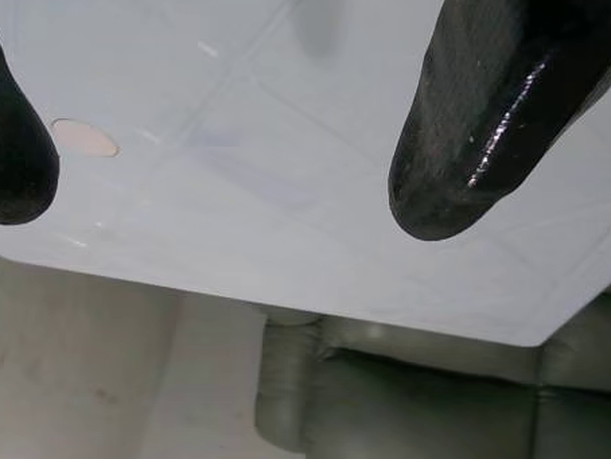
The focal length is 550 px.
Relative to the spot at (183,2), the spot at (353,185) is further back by 13 cm.
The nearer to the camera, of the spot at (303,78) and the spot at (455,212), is the spot at (455,212).
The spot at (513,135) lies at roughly 7 cm from the camera.
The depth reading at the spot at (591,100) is 7 cm.
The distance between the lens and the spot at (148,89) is 32 cm.
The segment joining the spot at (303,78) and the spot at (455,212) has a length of 21 cm.
